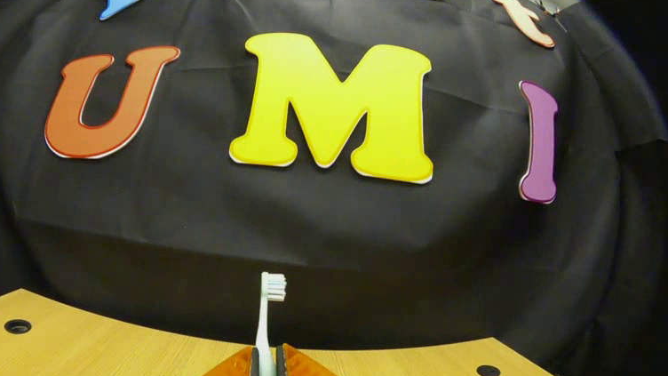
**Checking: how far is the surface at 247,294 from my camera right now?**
40.7cm or so.

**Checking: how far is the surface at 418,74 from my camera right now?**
50.7cm or so.

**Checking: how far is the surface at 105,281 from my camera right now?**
35.0cm or so.

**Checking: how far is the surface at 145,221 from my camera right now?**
37.8cm or so.

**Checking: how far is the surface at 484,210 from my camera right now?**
49.2cm or so.

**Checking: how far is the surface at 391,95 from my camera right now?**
48.9cm or so.

